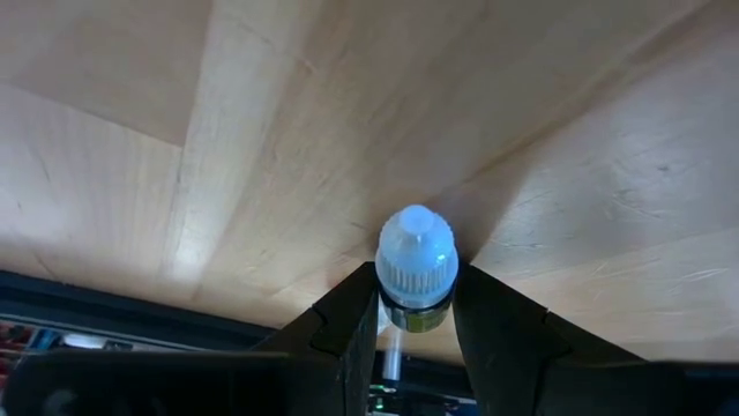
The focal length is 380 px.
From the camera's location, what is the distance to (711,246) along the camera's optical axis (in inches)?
2.95

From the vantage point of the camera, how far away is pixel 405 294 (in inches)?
3.46

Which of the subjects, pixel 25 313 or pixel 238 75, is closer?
pixel 238 75

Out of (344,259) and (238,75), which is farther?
(344,259)

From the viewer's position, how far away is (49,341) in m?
0.21

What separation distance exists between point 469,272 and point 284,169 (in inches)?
2.09

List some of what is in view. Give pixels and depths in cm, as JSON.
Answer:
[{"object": "white ribbed cap", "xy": [417, 260], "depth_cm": 8.2}]

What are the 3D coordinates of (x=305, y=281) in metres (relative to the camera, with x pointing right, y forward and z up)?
(-0.024, 0.131, -0.024)

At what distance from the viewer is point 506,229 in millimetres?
80

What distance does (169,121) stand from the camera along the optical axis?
62 millimetres

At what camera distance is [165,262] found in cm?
13.4

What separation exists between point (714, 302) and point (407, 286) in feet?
0.28

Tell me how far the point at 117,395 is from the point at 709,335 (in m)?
0.17

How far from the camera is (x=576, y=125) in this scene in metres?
0.05

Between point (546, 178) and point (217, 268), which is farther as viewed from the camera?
point (217, 268)

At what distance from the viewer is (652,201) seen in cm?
6.4

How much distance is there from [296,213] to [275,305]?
0.10 meters

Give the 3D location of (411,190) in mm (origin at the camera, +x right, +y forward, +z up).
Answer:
(7, 71, 4)
